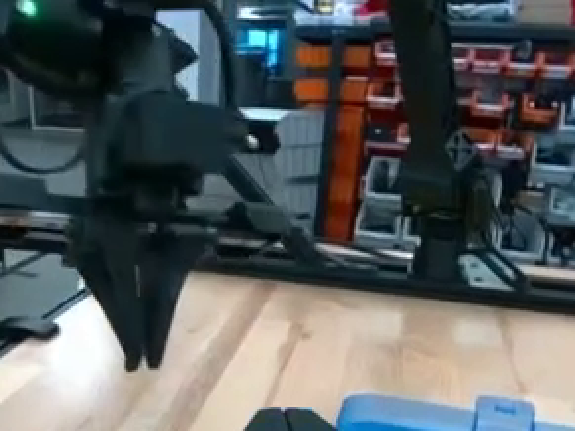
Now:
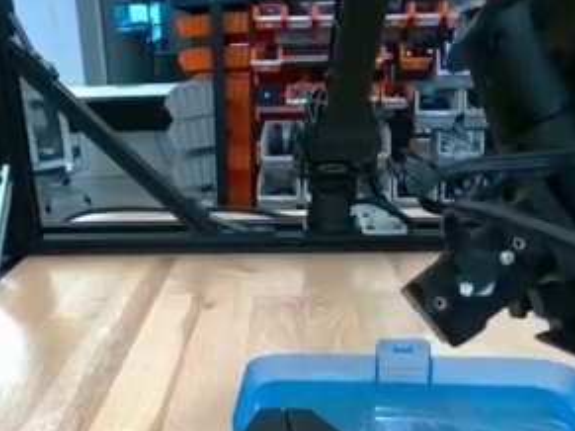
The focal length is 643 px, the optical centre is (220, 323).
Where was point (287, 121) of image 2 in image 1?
[395, 159]
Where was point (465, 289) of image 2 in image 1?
moved
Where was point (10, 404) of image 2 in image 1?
[108, 404]
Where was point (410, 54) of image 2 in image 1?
[532, 105]
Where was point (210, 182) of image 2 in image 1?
[308, 211]
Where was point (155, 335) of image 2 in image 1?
[250, 357]
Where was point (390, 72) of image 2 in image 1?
[506, 121]
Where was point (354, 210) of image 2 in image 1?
[462, 259]
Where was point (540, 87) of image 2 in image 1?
moved
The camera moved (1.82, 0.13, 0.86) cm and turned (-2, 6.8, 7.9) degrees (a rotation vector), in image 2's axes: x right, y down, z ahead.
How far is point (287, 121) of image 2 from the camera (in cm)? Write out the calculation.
In image 1: (395, 159)
Lens distortion: small
Corrected for the turn = (395, 159) rotated by (2, -6.8, -7.9) degrees = (292, 122)
Shift in x = 292 - 287 = 5 px, too small to triangulate
Depth: about 232.0 cm
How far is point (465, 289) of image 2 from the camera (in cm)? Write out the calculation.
In image 1: it moved, so can't triangulate
Depth: about 25.3 cm
